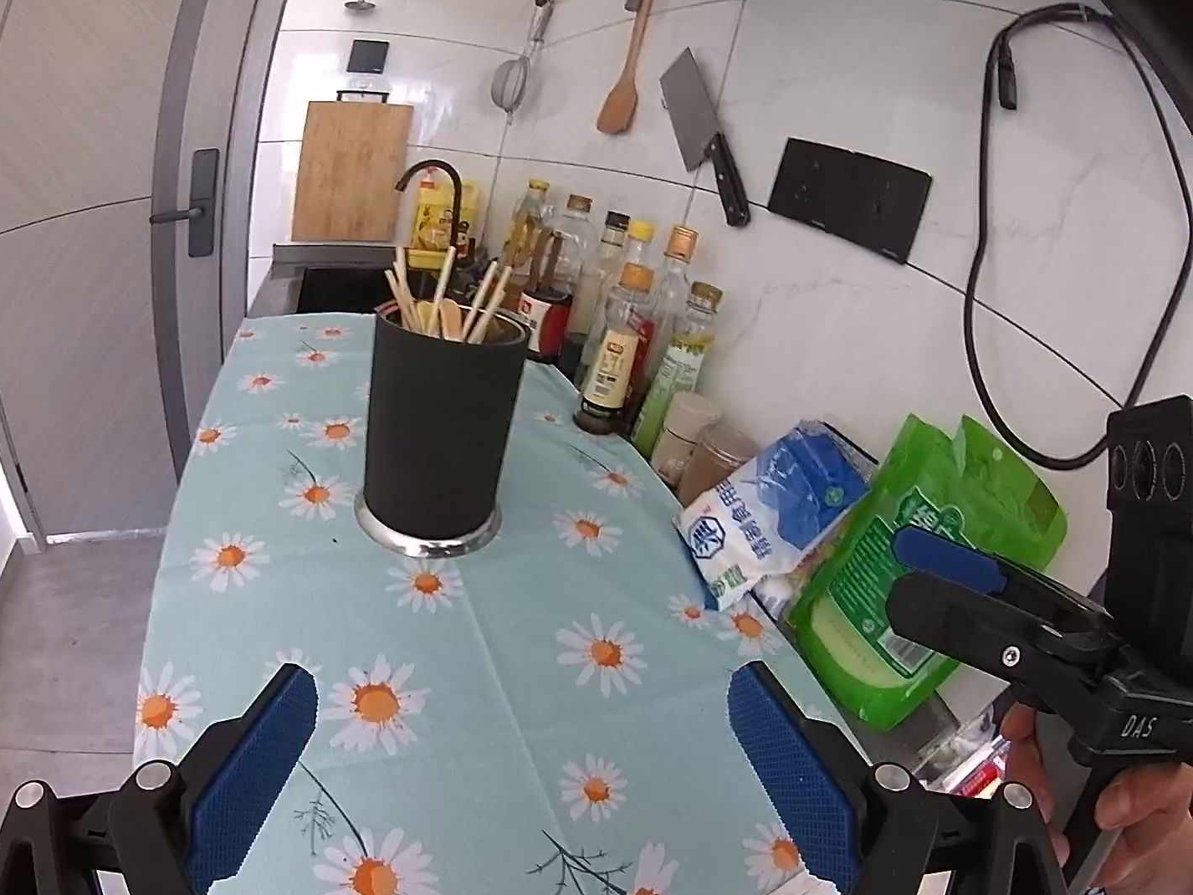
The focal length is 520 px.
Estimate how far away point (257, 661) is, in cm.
27.6
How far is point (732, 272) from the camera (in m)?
0.486
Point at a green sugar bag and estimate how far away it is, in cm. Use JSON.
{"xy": [963, 488], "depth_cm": 26.4}
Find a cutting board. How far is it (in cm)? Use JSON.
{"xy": [354, 148], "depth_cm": 91.7}
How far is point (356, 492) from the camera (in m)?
0.423
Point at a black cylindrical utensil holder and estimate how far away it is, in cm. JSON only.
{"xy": [442, 397], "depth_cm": 31.2}
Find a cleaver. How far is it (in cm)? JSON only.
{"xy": [693, 115], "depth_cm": 46.1}
